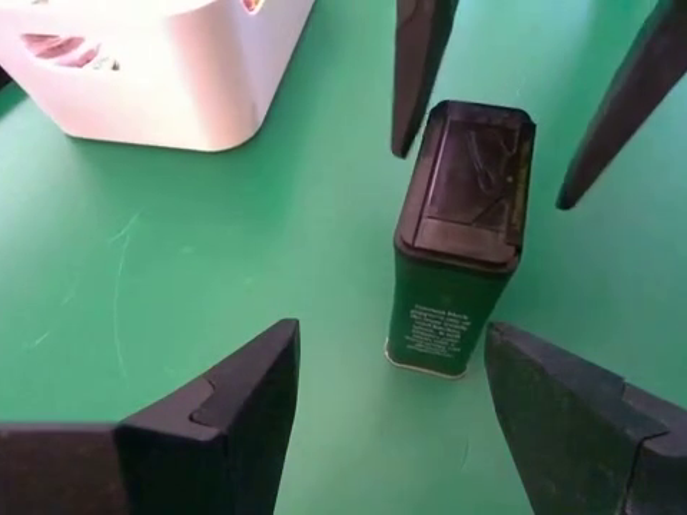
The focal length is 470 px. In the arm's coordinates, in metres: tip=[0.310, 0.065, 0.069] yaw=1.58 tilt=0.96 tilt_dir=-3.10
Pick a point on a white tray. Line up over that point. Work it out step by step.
White tray: at (149, 72)
Going straight down, the gripper lands at: (379, 431)
Error right in the picture ≈ -0.095 m
Error up in the picture ≈ 0.141 m
Picture right, in the arm's axes = (cos(yaw), sin(yaw)) = (cos(1.58), sin(1.58)) = (-0.009, 1.000)
Picture up, in the arm's axes = (-sin(yaw), cos(yaw)) = (-1.000, -0.009)
Move = error right × picture right + error up × picture up = -0.095 × (-0.009, 1.000) + 0.141 × (-1.000, -0.009) = (-0.140, -0.096) m
New position = tip + move = (0.310, 0.065) + (-0.140, -0.096) = (0.170, -0.031) m
Length of the move = √((-0.140)² + (-0.096)²) = 0.170 m
Already lined up (within 0.02 m)? 0.170 ≥ 0.02, so no
